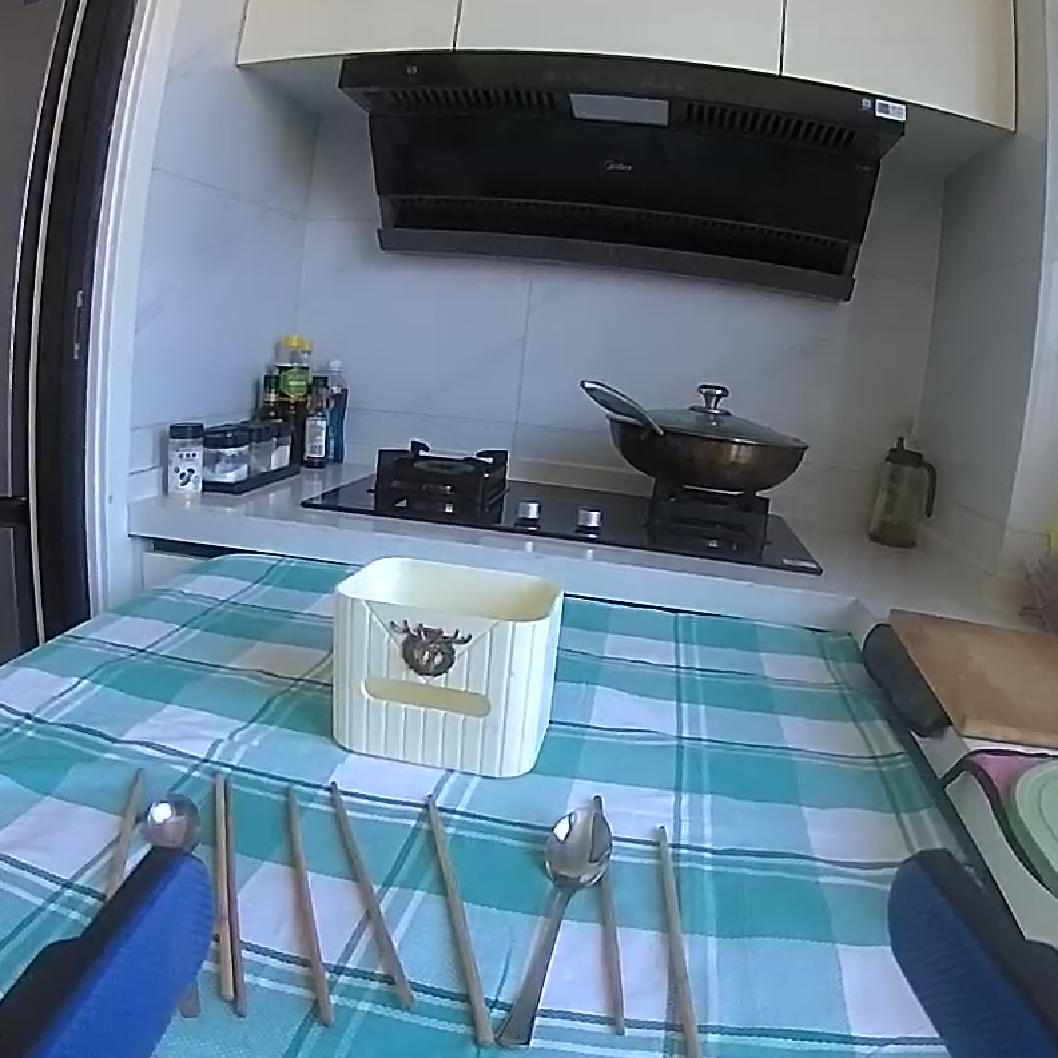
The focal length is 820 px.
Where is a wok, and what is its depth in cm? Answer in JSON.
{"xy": [706, 446], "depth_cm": 113.6}
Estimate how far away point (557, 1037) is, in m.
0.359
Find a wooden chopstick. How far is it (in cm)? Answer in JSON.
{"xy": [461, 934], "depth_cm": 42.2}
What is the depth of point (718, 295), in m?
1.439
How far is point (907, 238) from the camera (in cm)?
135.0
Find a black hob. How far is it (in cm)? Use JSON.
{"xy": [416, 482], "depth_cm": 127.2}
